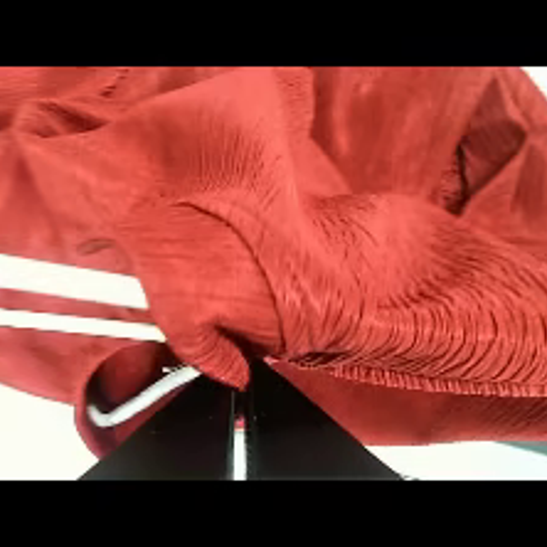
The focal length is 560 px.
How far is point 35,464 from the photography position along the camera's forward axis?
383 mm

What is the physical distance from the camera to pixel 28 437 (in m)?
0.381

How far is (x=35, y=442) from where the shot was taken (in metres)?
0.382

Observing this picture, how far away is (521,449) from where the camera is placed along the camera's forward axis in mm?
385

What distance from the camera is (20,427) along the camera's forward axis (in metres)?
0.380

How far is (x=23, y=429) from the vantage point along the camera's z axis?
38.0cm
